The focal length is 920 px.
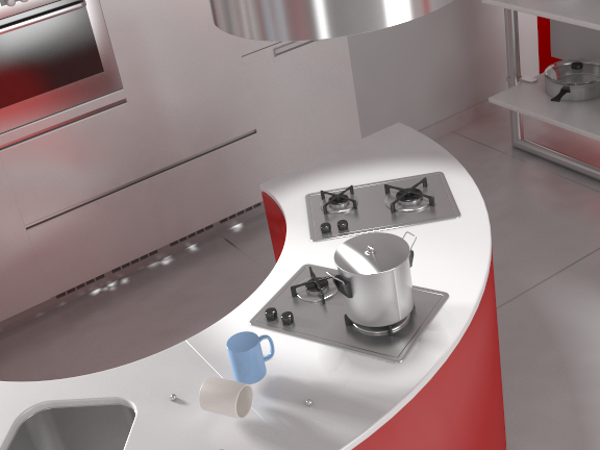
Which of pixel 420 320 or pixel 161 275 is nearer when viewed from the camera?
pixel 420 320

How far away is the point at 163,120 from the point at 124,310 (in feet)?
2.91

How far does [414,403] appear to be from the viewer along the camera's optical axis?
216 centimetres

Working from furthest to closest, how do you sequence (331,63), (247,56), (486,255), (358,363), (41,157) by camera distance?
(331,63)
(247,56)
(41,157)
(486,255)
(358,363)

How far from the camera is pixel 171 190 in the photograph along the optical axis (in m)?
4.37

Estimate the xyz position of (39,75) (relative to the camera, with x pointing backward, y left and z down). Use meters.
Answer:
(-3.82, 1.09, -0.62)

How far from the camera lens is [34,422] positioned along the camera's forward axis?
2335 mm

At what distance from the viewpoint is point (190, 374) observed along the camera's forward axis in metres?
2.33

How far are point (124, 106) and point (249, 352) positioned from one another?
218 cm

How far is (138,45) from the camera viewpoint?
13.2ft

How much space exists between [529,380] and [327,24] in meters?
1.89

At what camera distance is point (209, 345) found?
7.92 ft

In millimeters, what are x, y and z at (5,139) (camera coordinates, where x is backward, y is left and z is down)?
(-3838, 1232, -360)

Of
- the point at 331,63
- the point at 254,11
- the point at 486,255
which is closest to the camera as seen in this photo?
the point at 254,11

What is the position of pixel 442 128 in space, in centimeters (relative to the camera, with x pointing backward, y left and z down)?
(-517, -79, -54)

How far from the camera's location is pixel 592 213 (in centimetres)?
428

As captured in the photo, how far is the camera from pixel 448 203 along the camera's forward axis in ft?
9.27

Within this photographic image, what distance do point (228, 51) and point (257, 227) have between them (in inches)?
36.0

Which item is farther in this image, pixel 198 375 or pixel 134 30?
pixel 134 30

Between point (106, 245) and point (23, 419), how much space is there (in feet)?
6.65

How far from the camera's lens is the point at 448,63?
5.04 m

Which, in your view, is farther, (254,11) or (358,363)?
(358,363)

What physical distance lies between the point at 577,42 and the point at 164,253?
92.3 inches
